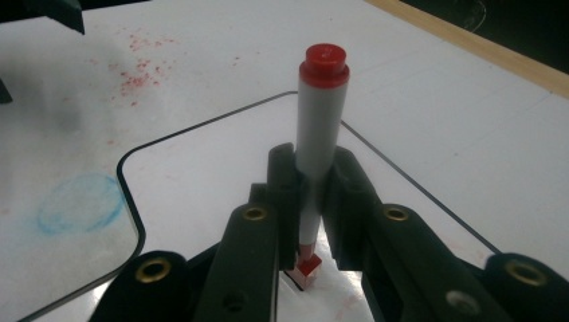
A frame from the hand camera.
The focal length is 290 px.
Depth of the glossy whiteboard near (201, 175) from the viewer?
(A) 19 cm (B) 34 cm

A

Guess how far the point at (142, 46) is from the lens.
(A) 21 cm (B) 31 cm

B

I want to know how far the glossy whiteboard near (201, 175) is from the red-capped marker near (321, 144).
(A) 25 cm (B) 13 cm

B

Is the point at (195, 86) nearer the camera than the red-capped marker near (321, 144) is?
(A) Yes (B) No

B

